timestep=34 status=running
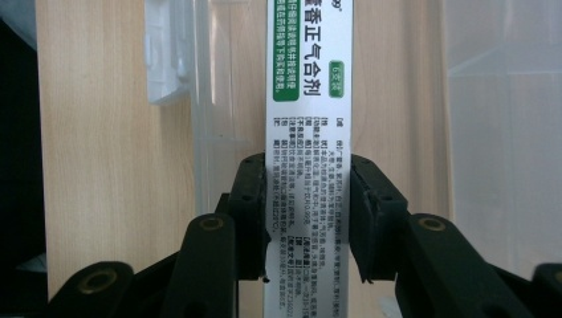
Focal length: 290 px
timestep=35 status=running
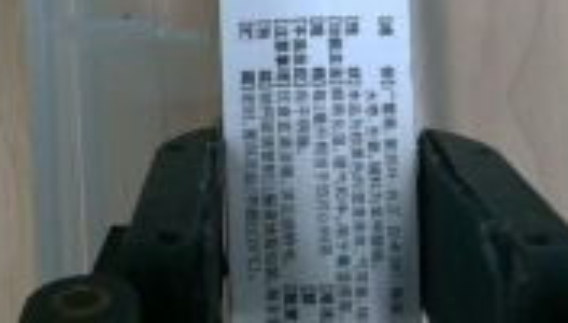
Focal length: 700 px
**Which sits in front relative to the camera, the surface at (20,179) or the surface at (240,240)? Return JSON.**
{"answer": "surface at (240,240)"}

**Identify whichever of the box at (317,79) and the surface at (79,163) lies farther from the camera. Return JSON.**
{"answer": "surface at (79,163)"}

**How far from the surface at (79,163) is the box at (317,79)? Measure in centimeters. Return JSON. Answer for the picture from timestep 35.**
{"answer_cm": 11.7}

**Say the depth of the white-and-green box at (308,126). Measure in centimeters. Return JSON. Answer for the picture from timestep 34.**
{"answer_cm": 9.3}

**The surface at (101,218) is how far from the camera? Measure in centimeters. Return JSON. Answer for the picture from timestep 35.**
{"answer_cm": 18.9}

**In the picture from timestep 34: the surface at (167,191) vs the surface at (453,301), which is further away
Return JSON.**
{"answer": "surface at (167,191)"}

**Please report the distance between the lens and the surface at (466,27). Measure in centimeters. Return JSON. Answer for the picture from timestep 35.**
{"answer_cm": 19.6}

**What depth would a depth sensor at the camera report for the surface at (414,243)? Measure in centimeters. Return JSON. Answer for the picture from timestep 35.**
{"answer_cm": 9.2}

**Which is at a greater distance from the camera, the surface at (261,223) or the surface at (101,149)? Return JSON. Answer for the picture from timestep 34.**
{"answer": "surface at (101,149)"}

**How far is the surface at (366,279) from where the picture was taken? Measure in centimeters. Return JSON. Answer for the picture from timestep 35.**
{"answer_cm": 9.2}

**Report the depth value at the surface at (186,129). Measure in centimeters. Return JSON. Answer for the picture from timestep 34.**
{"answer_cm": 23.1}

